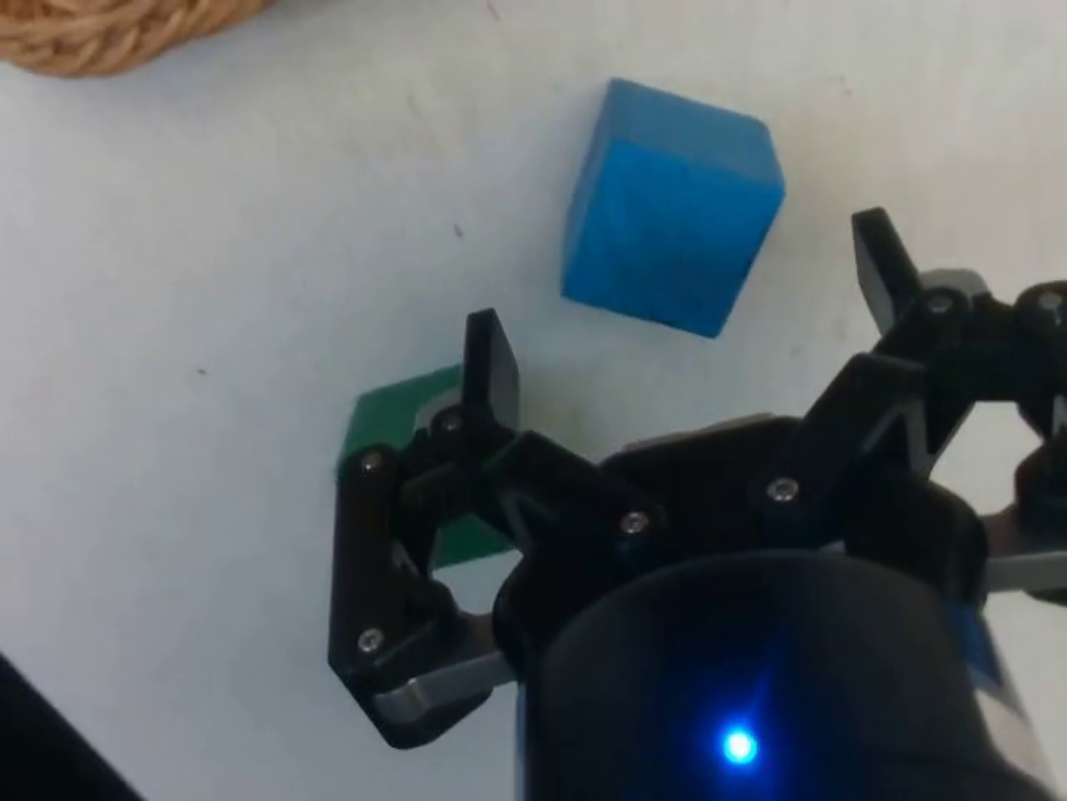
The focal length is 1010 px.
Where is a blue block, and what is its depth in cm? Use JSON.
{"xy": [671, 207], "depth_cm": 27.0}
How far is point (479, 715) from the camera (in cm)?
48.2
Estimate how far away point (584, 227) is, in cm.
27.6
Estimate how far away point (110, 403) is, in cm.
38.3
